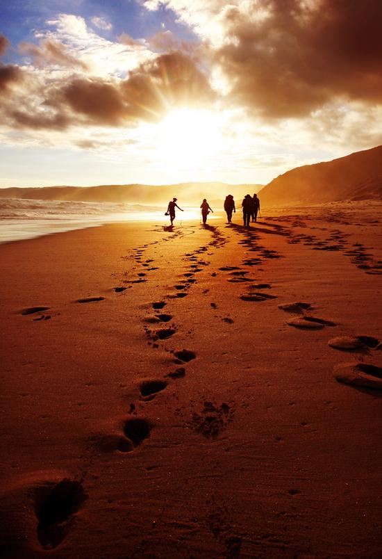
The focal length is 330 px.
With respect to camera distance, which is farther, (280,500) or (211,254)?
(211,254)

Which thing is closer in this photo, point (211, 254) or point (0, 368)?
point (0, 368)

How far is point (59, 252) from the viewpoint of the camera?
938 cm

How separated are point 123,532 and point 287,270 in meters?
5.46

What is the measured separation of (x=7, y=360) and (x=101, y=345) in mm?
819

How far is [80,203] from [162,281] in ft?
215

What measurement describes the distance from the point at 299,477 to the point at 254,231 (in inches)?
559

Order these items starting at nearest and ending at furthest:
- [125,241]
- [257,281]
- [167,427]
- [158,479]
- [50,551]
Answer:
[50,551]
[158,479]
[167,427]
[257,281]
[125,241]

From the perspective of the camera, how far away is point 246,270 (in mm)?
6527

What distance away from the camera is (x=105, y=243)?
11.4 meters

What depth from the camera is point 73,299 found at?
4758 millimetres

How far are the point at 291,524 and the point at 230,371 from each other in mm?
1313

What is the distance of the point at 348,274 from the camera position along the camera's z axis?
229 inches

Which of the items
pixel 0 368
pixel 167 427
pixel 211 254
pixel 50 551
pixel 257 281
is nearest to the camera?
pixel 50 551

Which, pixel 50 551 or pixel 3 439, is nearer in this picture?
pixel 50 551

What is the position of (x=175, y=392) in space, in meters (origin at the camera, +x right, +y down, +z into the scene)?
(-0.12, 0.83, 2.44)

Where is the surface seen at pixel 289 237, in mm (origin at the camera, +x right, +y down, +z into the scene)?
(3673, -1559, 12289)

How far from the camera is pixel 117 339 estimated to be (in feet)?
11.1

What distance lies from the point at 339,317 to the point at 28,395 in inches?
128

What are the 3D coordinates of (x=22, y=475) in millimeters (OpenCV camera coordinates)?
(-870, 1014, 1711)

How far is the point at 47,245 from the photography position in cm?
1091

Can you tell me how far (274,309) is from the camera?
4152 mm

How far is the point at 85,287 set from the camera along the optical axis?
5.40 metres
